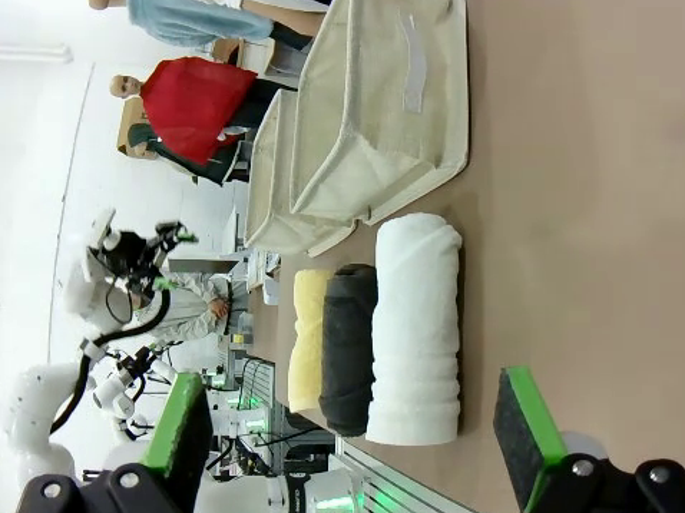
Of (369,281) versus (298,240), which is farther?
(298,240)

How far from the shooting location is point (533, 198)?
39.4 centimetres

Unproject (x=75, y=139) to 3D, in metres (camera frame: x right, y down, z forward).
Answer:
(-2.479, -1.063, 4.322)

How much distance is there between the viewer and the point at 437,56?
501 mm

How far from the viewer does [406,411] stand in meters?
0.432

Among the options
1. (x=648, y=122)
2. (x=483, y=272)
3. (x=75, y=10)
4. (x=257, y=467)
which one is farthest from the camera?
(x=75, y=10)

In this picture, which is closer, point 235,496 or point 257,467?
point 235,496

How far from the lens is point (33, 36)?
12.599 ft

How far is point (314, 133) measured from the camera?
73.3 centimetres

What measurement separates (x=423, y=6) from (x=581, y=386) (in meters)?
0.411

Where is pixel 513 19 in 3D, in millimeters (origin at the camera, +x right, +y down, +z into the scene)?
(157, -219, 430)

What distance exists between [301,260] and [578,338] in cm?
82.8

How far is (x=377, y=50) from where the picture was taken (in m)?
0.469

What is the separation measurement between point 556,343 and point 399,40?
1.049 ft

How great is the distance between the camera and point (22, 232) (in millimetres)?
3998

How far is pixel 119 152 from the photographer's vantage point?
451.3cm

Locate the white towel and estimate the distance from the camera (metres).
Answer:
(416, 331), 0.444 metres

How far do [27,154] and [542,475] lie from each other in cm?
503.1
